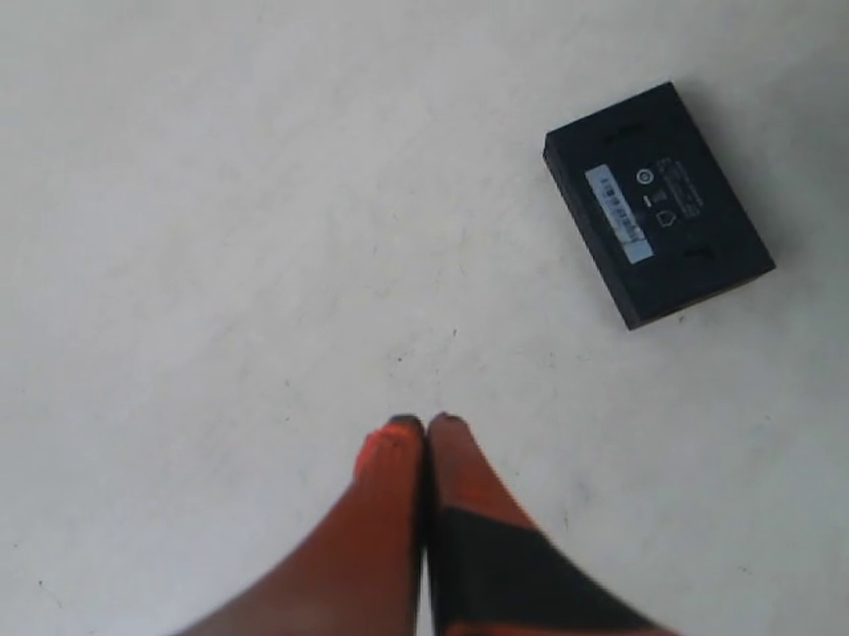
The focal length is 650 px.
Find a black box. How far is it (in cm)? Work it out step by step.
Location: (665, 225)
Endpoints: (608, 108), (702, 298)
Span in pixels = sqrt((702 - 608)**2 + (298 - 108)**2) = 212 px
Actual span ~ 8.0 cm
Depth = focal length * actual span / span in pixels = 650 * 8.0 / 212 = 24.5 cm
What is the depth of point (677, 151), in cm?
24.4
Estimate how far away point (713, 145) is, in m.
0.267
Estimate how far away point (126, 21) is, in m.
0.312
